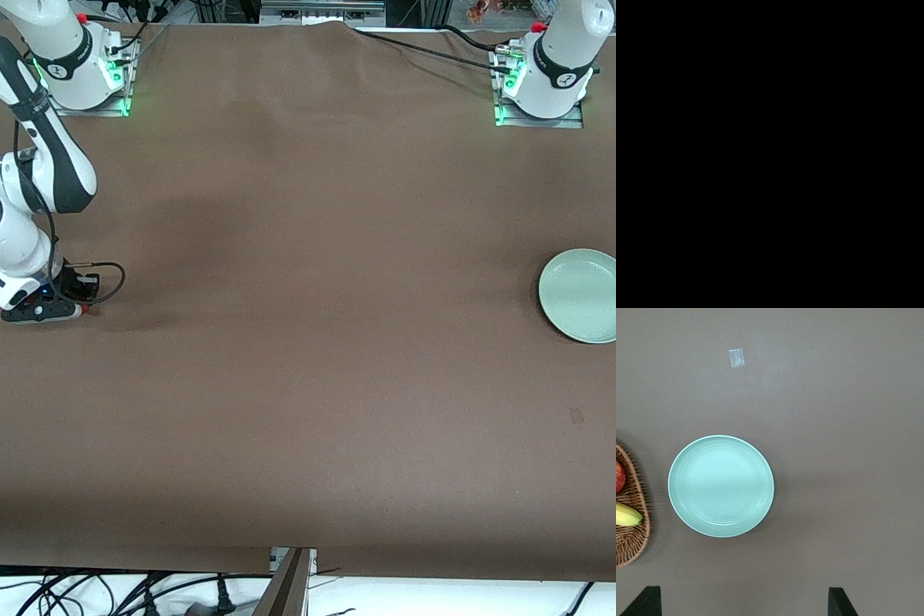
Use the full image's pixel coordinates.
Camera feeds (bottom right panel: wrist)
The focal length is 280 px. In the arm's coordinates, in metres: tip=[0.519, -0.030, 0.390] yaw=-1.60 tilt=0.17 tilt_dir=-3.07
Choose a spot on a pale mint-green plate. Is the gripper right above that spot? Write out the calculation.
Pale mint-green plate: at (721, 485)
Going straight down, the gripper lands at: (753, 466)
Error right in the image ~ -0.065 m
Error up in the image ~ -0.037 m
Image right, in the arm's axes = (cos(yaw), sin(yaw)) = (cos(-1.60), sin(-1.60)) = (-0.029, -1.000)
Image up, in the arm's axes = (-sin(yaw), cos(yaw)) = (1.000, -0.029)
Move = error right * image right + error up * image up = -0.065 * (-0.029, -1.000) + (-0.037) * (1.000, -0.029) = (-0.035, 0.066) m
Goal = tip + move = (0.519, -0.030) + (-0.035, 0.066) = (0.484, 0.036) m
Length of the move = sqrt((-0.035)**2 + 0.066**2) = 0.075 m
Lined up (within 0.02 m)? 0.075 >= 0.02, so no
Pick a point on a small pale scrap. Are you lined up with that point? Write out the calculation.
Small pale scrap: at (737, 357)
Going straight down, the gripper lands at: (753, 466)
Error right in the image ~ -0.024 m
Error up in the image ~ 0.194 m
Image right, in the arm's axes = (cos(yaw), sin(yaw)) = (cos(-1.60), sin(-1.60)) = (-0.029, -1.000)
Image up, in the arm's axes = (-sin(yaw), cos(yaw)) = (1.000, -0.029)
Move = error right * image right + error up * image up = -0.024 * (-0.029, -1.000) + 0.194 * (1.000, -0.029) = (0.195, 0.018) m
Goal = tip + move = (0.519, -0.030) + (0.195, 0.018) = (0.714, -0.012) m
Length of the move = sqrt(0.195**2 + 0.018**2) = 0.196 m
Lined up (within 0.02 m)? 0.196 >= 0.02, so no
